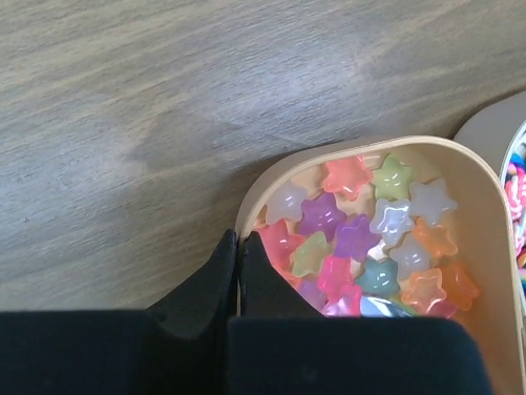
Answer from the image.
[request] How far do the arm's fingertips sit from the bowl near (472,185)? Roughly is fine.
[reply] Approximately 0.10 m.
